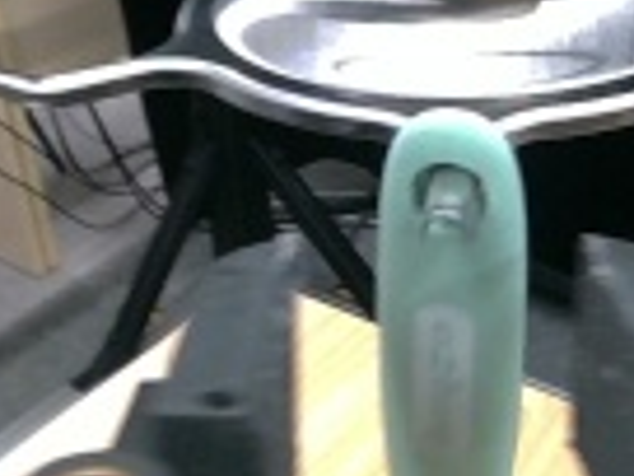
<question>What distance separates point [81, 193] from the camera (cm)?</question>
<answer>~208.5 centimeters</answer>
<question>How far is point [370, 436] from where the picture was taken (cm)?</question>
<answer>~63.2 centimeters</answer>
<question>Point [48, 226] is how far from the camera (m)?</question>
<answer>~1.849 meters</answer>
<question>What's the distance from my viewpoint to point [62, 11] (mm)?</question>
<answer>~1737 millimeters</answer>
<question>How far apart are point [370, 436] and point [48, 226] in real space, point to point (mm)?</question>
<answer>~1333 millimeters</answer>
